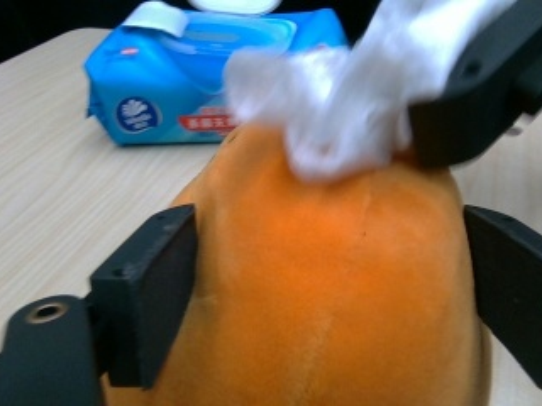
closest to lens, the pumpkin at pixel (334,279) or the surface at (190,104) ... the pumpkin at pixel (334,279)
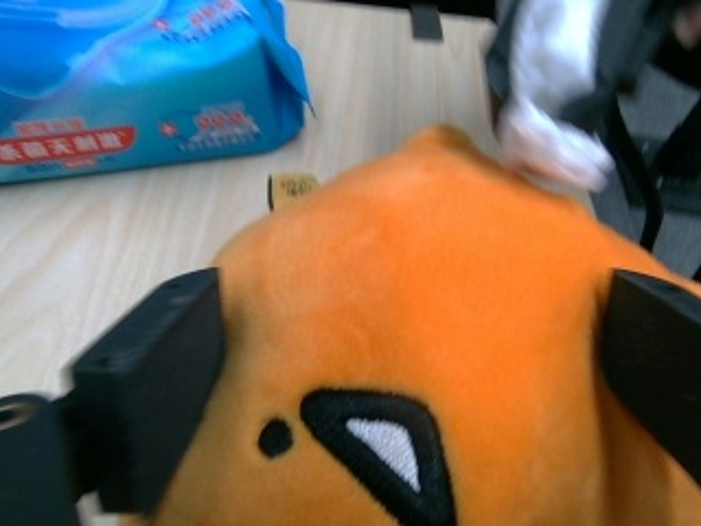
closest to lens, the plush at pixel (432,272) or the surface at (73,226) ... the plush at pixel (432,272)
